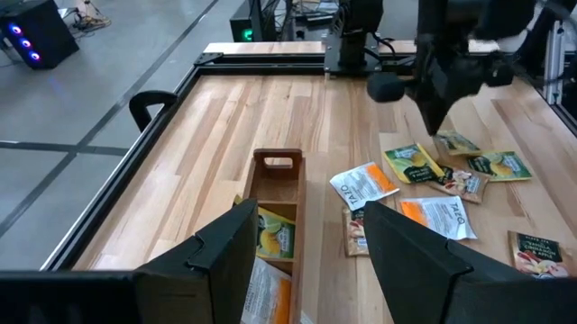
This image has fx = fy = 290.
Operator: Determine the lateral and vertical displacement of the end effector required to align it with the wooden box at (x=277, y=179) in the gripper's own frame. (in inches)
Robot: left by 1.2 in, down by 4.7 in
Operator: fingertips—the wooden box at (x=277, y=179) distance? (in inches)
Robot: 13.4 in
